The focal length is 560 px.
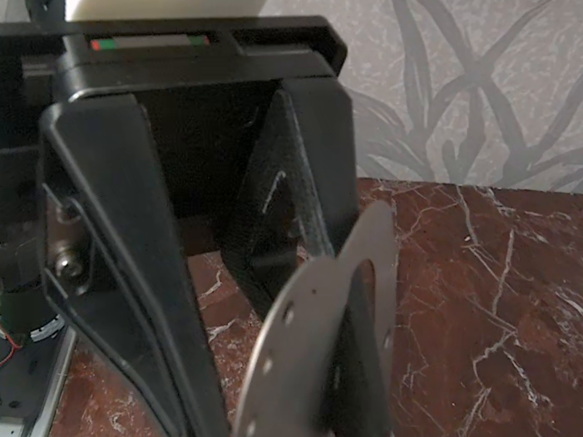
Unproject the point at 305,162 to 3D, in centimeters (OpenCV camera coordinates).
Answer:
(0.2, -1.3, 13.4)

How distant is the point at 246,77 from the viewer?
13.5 cm

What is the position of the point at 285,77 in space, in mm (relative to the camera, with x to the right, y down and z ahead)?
(-2, -33, 140)

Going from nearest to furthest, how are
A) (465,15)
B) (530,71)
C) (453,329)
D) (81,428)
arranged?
(81,428) → (453,329) → (465,15) → (530,71)

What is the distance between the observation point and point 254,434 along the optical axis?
9.9cm

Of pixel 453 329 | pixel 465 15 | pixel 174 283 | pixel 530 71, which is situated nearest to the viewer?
pixel 174 283

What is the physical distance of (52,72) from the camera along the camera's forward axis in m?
0.125

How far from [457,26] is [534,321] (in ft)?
1.094

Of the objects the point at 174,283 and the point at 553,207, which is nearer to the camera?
the point at 174,283

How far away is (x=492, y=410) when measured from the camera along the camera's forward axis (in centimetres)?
52.8

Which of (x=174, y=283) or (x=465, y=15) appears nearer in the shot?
(x=174, y=283)

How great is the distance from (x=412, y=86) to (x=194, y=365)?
689 mm

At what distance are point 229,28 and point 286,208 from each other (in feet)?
0.158

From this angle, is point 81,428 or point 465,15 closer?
point 81,428

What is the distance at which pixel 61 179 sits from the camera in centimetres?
12.2

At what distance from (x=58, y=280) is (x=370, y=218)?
0.084m

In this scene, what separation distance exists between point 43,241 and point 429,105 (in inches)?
26.94

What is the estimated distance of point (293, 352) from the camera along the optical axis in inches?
4.35

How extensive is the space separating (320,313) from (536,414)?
1.589 feet

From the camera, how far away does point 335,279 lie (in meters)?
0.122

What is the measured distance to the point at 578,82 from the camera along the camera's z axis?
2.467 ft

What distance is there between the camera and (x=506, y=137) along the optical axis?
2.629ft

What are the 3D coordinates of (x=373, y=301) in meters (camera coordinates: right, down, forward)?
(0.019, 0.019, 0.142)
